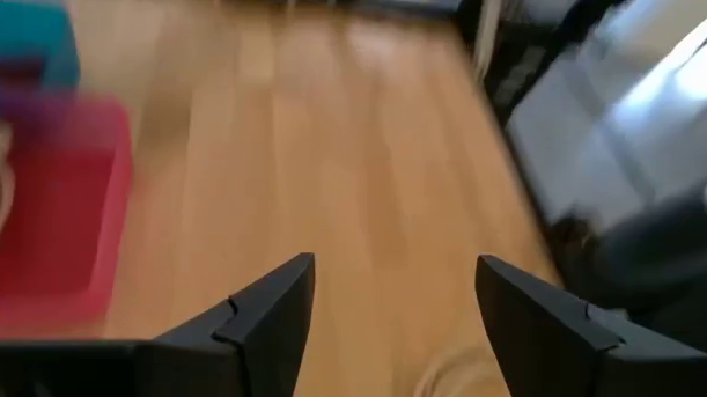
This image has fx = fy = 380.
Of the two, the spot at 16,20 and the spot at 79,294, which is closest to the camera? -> the spot at 79,294
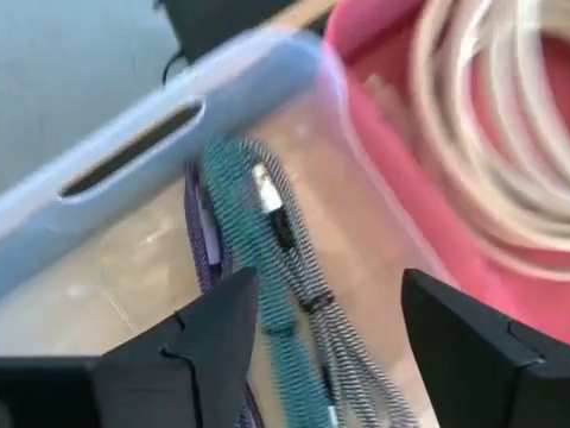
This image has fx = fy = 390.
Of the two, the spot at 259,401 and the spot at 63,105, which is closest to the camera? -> the spot at 259,401
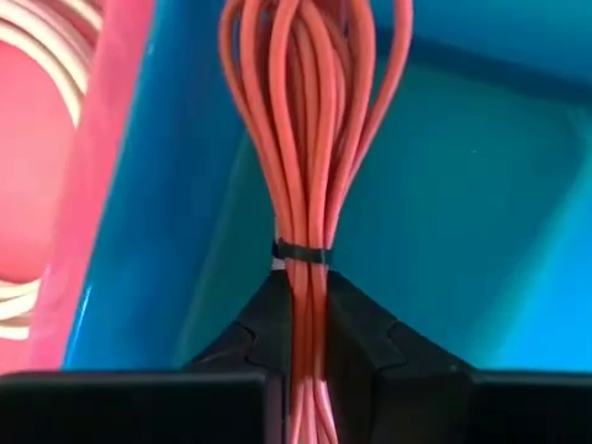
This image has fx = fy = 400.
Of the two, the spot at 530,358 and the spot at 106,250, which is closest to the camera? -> the spot at 106,250
